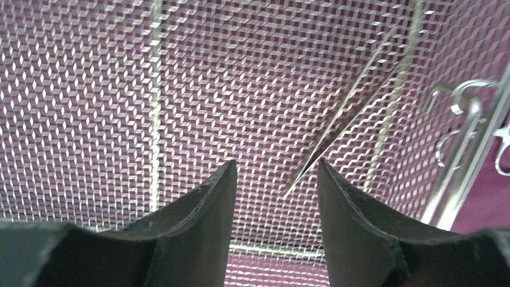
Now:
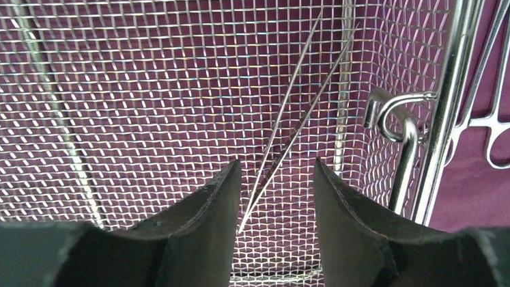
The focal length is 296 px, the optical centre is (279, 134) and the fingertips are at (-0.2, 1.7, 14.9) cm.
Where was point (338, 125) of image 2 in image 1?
[386, 116]
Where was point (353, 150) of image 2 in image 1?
[394, 139]
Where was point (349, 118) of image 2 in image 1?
[396, 111]
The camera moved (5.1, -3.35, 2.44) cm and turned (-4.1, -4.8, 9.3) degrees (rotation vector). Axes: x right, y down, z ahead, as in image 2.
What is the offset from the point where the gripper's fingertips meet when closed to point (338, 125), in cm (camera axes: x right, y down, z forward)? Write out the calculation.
Match in image 1: (386, 116)
Lens distortion: small
With the camera's turn undone = (386, 116) rotated by (4.1, 4.8, -9.3) degrees = (410, 74)
Shift in x = 410 − 338 = 72 px
Pixels from centre = 410 − 279 = 131 px
Depth = (focal length × move right − pixels from centre × move ahead) ÷ shift = (296 × 5.1 − 131 × 2.44) ÷ 72 = (1509.6 − 319.64) ÷ 72 = 1189.96 ÷ 72 = 16.5 cm
Right of the camera = (x − centre x) × depth ÷ focal length = (338 − 279) × 16.5 ÷ 296 = 3.3 cm
Down from the camera = (y − centre y) × depth ÷ focal length = (125 − 134) × 16.5 ÷ 296 = -0.5 cm
Offset = (right, down, depth) − fingertips = (3.3, -0.5, 16.5) − (-0.2, 1.7, 14.9) = (3.5, -2.2, 1.6) cm
Between the fingers? no
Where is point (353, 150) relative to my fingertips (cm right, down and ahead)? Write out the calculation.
Match in image 1: (394, 139)
Lens distortion: small
With the camera's turn undone = (394, 139) rotated by (4.1, 4.8, -9.3) degrees = (421, 96)
Shift in x = 421 − 353 = 68 px
Pixels from centre = 421 − 279 = 142 px
Depth = (focal length × move right − pixels from centre × move ahead) ÷ shift = (296 × 5.1 − 142 × 2.44) ÷ 68 = (1509.6 − 346.48) ÷ 68 = 1163.12 ÷ 68 = 17.1 cm
Right of the camera = (x − centre x) × depth ÷ focal length = (353 − 279) × 17.1 ÷ 296 = 4.3 cm
Down from the camera = (y − centre y) × depth ÷ focal length = (150 − 134) × 17.1 ÷ 296 = 0.9 cm
Offset = (right, down, depth) − fingertips = (4.3, 0.9, 17.1) − (-0.2, 1.7, 14.9) = (4.5, -0.8, 2.2) cm
Between the fingers? no
